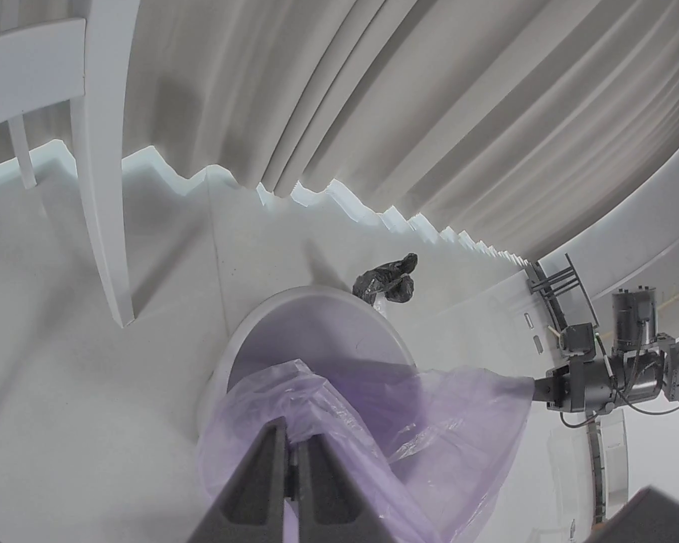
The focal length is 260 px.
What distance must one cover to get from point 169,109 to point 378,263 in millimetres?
658

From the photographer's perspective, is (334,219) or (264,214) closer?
(264,214)

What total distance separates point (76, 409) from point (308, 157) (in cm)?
63.8

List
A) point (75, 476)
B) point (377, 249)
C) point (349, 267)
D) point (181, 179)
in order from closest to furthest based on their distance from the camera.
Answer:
point (75, 476) → point (181, 179) → point (349, 267) → point (377, 249)

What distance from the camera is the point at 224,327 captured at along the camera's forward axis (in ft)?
1.335

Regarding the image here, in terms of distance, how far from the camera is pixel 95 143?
0.332 feet

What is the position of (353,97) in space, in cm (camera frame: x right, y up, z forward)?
(4.6, 39.6, 54.2)

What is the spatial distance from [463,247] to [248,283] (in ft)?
4.051

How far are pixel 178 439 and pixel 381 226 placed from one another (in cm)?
84.0

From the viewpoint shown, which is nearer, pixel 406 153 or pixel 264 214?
pixel 264 214

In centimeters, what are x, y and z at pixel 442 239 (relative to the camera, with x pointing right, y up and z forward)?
(49.1, 15.3, 122.3)

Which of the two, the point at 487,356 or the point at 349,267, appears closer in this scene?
the point at 349,267

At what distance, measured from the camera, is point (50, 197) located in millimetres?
294

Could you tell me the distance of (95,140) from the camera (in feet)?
0.328

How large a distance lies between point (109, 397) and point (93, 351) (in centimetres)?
7.3

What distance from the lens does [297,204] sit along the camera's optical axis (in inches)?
27.87

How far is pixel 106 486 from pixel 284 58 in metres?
0.712

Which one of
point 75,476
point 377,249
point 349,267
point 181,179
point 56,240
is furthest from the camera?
point 377,249

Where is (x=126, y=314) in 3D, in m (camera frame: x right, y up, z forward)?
(-0.293, -0.059, 0.281)

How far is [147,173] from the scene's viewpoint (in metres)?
0.464

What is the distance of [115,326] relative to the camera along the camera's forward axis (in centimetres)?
29.2

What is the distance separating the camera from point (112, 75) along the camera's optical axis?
81mm

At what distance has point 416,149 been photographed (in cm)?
69.4
